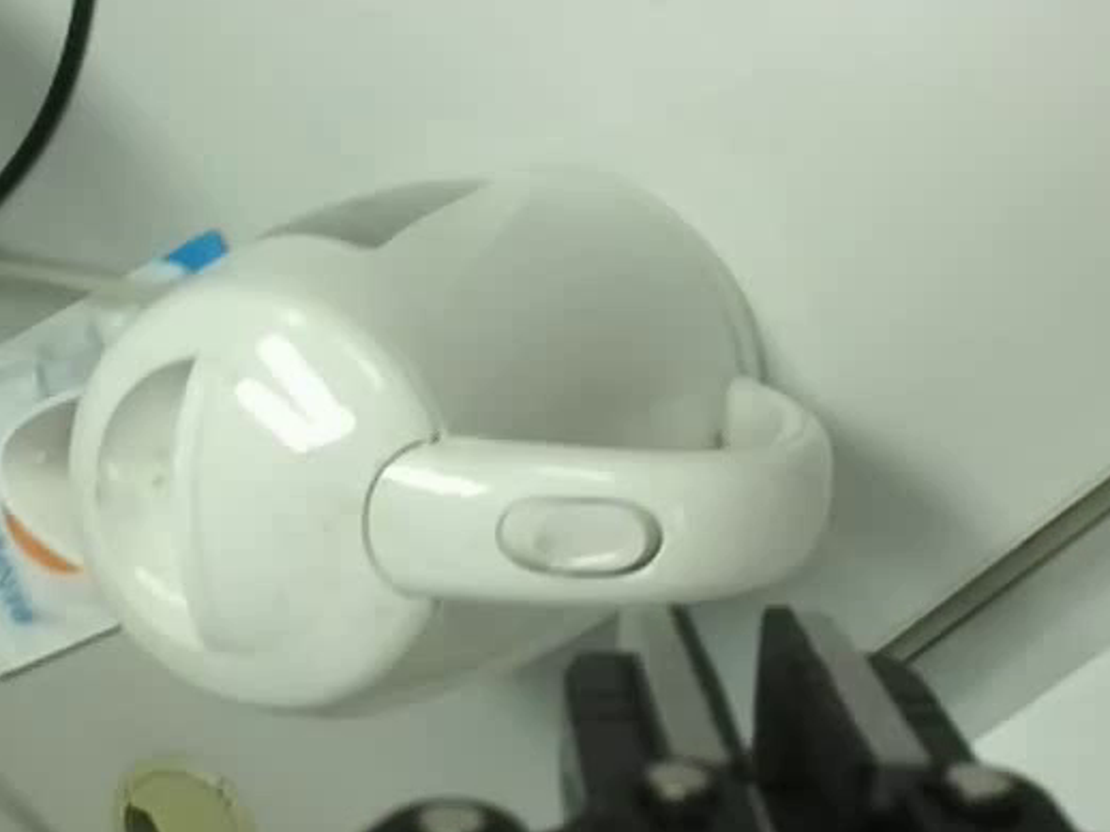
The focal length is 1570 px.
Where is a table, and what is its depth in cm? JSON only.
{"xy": [1106, 58], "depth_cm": 50.8}
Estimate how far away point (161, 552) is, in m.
0.413
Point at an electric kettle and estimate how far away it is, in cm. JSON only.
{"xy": [410, 389], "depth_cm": 37.8}
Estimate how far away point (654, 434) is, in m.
0.452
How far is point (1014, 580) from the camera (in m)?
0.572
